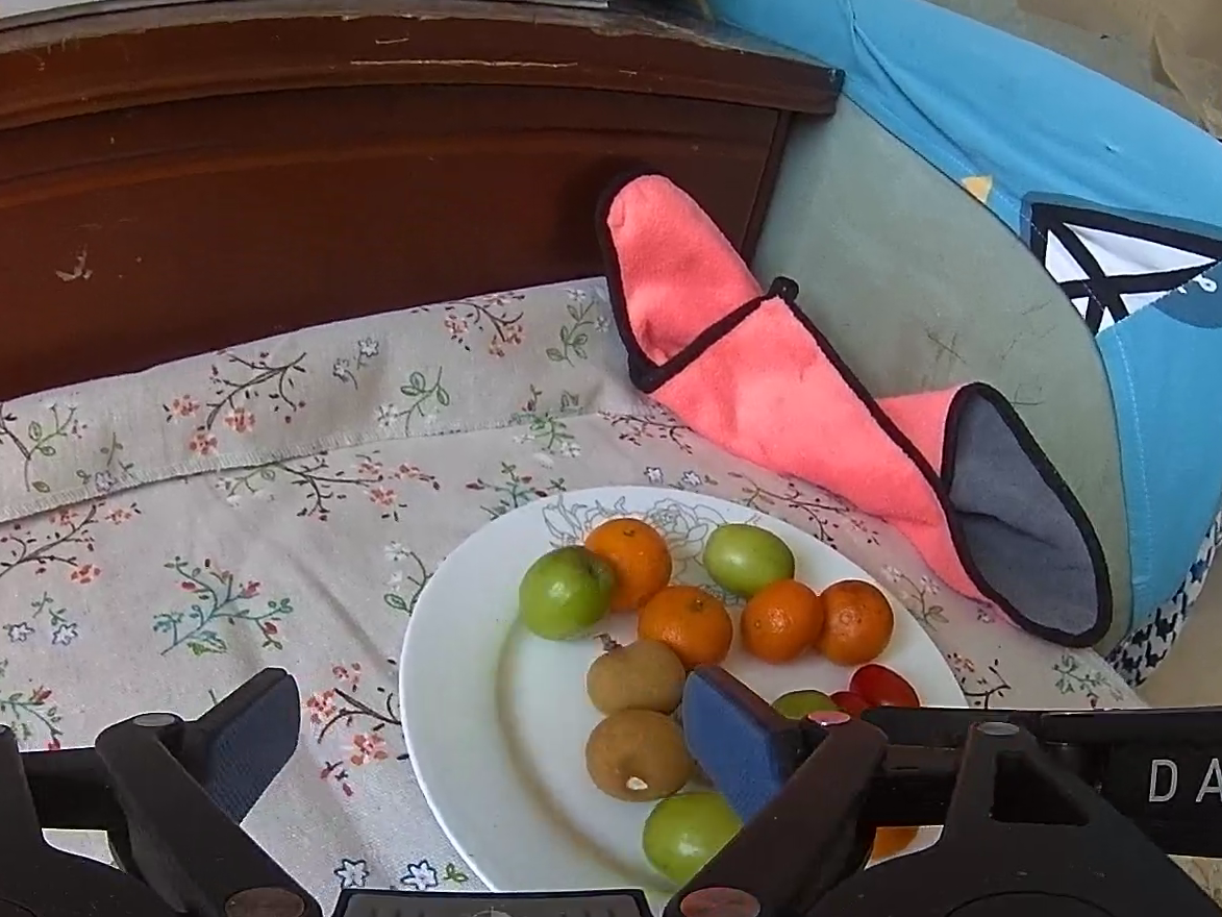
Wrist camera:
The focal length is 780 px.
Taking the dark wooden headboard seen at <115, 193> as reference, the white plate seen at <496, 711> appears on the right side in the photo.
The green fruit seen at <566, 589> is placed, relative to the dark wooden headboard seen at <115, 193>, to the right in this shot.
The way the dark wooden headboard seen at <115, 193> must go, vertically in the frame, to land at the white plate seen at <496, 711> is down.
Along the image's vertical axis, the dark wooden headboard seen at <115, 193> is displaced from the green fruit seen at <566, 589> in this direction: up.
